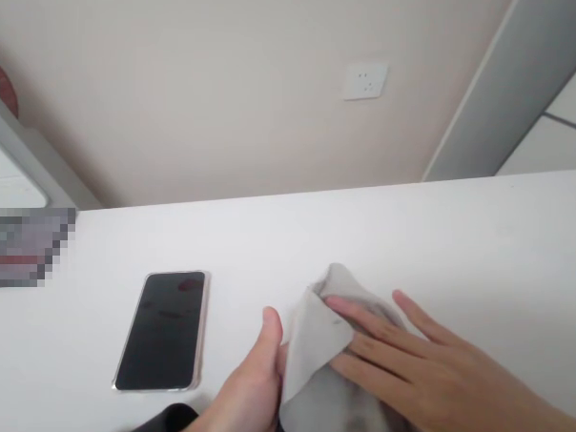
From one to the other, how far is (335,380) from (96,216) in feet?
1.393

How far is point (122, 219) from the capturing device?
0.431m

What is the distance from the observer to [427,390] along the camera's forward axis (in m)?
0.198

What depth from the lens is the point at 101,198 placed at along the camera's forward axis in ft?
2.617

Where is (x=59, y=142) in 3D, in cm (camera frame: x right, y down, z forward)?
(-54.7, -23.4, 66.0)

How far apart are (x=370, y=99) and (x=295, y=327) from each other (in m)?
0.743

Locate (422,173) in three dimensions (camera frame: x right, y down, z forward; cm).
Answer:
(38.5, -16.5, 94.0)

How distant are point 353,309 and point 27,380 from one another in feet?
0.961

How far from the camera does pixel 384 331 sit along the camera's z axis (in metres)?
0.229

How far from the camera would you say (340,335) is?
219 mm

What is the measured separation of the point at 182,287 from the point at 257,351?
150 millimetres

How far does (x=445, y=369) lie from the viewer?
0.681ft

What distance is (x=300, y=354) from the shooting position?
208mm

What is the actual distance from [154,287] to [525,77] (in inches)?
32.59

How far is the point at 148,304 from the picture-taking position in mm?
304

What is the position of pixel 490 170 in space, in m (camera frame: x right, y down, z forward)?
(0.483, -0.147, 0.801)

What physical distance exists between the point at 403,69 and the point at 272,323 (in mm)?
778

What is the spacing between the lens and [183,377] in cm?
25.0
